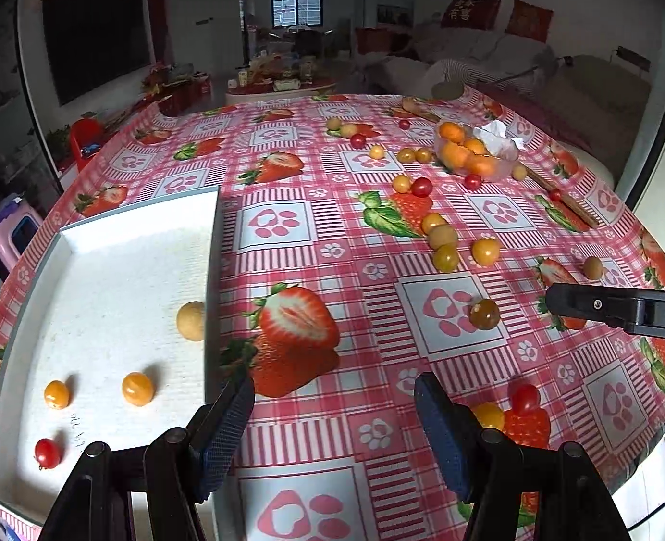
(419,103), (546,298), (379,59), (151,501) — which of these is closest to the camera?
(151,501)

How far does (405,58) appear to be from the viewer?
209.7 cm

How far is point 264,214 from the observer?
0.925 feet

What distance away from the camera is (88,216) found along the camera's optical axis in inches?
11.58

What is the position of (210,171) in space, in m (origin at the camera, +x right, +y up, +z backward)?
(-0.164, 0.137, -0.362)

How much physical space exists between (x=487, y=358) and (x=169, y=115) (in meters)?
3.400

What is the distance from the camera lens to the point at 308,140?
42.2 cm

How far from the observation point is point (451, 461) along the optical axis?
0.068 meters

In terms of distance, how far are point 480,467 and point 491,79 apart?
1.814 metres

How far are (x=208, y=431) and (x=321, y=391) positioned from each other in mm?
104

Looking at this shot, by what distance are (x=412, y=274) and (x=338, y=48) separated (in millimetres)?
4804

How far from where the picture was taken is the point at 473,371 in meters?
0.172

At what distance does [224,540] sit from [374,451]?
0.308 ft

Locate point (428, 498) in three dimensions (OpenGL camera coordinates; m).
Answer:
(0.052, -0.121, -0.119)

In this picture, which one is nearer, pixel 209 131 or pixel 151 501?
pixel 151 501

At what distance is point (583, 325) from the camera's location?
19.3cm

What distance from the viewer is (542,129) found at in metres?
0.833

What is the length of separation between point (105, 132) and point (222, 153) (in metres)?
2.093

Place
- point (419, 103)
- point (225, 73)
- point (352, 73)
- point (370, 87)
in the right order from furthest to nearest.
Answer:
1. point (225, 73)
2. point (352, 73)
3. point (370, 87)
4. point (419, 103)

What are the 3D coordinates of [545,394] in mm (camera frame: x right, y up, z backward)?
(150, -83, -156)

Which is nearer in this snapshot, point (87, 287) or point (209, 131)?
point (87, 287)

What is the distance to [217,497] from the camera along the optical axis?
0.098 meters

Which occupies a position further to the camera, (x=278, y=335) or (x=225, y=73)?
(x=225, y=73)
